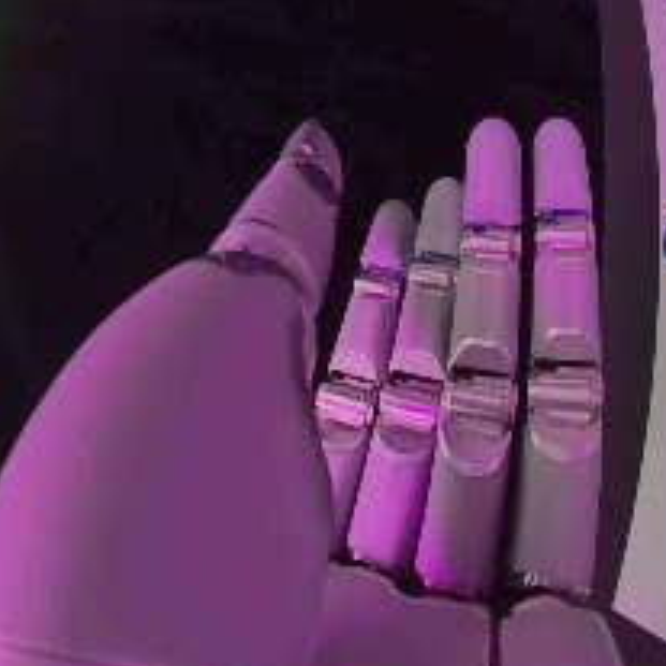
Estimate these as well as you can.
The depth of pixel (497, 78) is 53.3 cm.
From the lens, pixel (481, 104) is about 53.3 cm away.
By my estimate, pixel (136, 156) is 60.1 cm from the camera.
By my estimate, pixel (226, 168) is 57.1 cm from the camera.
